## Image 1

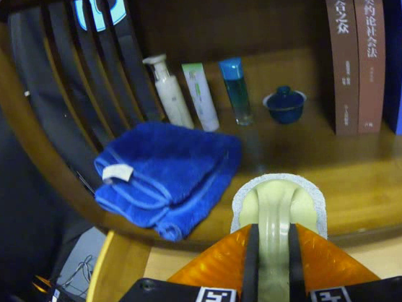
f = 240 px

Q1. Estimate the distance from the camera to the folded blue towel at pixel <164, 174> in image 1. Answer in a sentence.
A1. Measured from the camera, the folded blue towel at pixel <164, 174> in image 1 is 278 millimeters away.

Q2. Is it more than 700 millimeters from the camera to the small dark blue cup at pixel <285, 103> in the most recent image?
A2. no

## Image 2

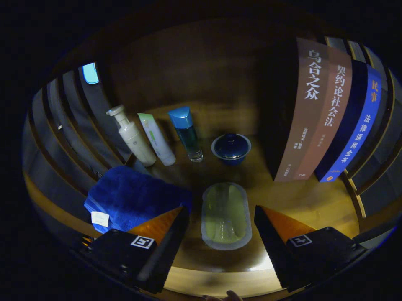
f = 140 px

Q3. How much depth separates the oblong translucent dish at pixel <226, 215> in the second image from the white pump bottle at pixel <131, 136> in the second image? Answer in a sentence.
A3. The distance from the camera to the white pump bottle at pixel <131, 136> in the second image exceeds that to the oblong translucent dish at pixel <226, 215> in the second image by 102 millimeters.

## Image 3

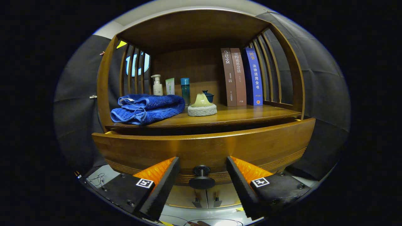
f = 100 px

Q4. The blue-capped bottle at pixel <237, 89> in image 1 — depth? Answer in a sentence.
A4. The distance between the camera and the blue-capped bottle at pixel <237, 89> in image 1 comes out to 394 millimeters.

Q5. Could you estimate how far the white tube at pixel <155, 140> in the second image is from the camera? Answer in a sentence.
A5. The distance from the camera to the white tube at pixel <155, 140> in the second image is 269 millimeters.

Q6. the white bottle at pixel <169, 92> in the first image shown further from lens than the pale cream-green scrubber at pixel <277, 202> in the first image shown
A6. yes

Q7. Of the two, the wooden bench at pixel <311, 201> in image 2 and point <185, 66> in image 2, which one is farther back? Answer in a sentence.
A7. Given the wooden bench at pixel <311, 201> in image 2 and point <185, 66> in image 2, the farther one from the lens is point <185, 66> in image 2.

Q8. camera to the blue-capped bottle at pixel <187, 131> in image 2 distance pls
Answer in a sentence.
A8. From the lens, the blue-capped bottle at pixel <187, 131> in image 2 is about 247 millimeters away.

